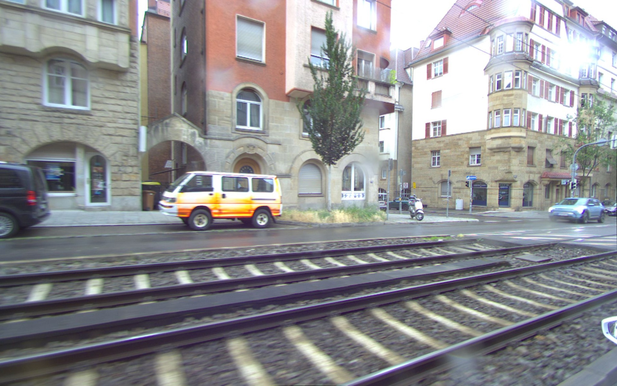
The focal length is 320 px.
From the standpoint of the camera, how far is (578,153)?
94.8 feet

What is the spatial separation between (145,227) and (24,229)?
3048mm

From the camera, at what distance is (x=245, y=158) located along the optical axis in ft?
55.0

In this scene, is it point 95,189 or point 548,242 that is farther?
point 95,189

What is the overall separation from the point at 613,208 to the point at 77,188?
42.8 metres

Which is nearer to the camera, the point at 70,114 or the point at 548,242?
the point at 548,242

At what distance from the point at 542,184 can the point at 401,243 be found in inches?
1252

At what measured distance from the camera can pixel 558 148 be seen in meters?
28.3

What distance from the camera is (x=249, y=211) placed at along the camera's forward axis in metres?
11.5

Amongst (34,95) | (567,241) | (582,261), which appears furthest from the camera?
(34,95)

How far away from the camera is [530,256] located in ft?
26.1

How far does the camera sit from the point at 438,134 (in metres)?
35.3

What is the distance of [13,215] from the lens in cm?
818

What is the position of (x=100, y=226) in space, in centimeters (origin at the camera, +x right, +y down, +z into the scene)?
(-677, 96, 1018)

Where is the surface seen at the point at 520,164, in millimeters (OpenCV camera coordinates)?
(19989, -2843, 30209)

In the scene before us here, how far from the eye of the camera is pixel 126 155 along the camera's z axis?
44.2 feet

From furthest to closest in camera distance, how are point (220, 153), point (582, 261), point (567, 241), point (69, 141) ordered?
point (220, 153) → point (69, 141) → point (567, 241) → point (582, 261)

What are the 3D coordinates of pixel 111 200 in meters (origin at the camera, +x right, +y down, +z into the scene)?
(-8.34, 0.20, 13.27)

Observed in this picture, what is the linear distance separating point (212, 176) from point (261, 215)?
88.1 inches

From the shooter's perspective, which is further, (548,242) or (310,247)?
(548,242)

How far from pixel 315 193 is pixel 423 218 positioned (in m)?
6.19

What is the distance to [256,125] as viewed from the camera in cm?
1673

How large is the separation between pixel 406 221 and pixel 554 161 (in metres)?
28.9
